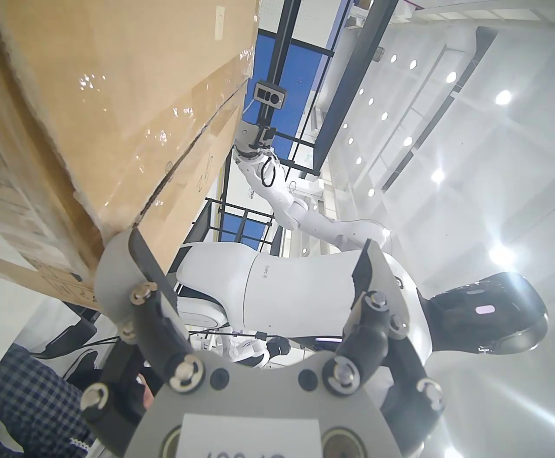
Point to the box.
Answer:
[109, 108]

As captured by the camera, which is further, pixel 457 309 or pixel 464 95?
pixel 464 95

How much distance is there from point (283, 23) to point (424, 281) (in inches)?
200.75

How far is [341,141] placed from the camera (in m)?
6.893

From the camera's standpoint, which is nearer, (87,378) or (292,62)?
(87,378)

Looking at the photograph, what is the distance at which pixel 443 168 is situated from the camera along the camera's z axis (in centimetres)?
402.1

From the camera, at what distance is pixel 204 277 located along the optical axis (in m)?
0.532

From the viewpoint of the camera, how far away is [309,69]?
244.3 centimetres

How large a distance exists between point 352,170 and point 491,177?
3549 millimetres

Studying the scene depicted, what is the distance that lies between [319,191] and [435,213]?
3076mm

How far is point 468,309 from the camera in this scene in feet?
1.474

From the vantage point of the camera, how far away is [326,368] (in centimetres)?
5.7

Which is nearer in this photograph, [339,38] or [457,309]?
[457,309]

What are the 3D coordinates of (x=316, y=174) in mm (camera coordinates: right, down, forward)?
(264, -299, 1062)

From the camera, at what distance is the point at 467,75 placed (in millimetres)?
3630

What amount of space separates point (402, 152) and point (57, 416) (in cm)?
640.2

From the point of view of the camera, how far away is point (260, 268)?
0.539 metres

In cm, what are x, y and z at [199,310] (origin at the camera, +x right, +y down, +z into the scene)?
(-16.9, 19.8, 52.9)
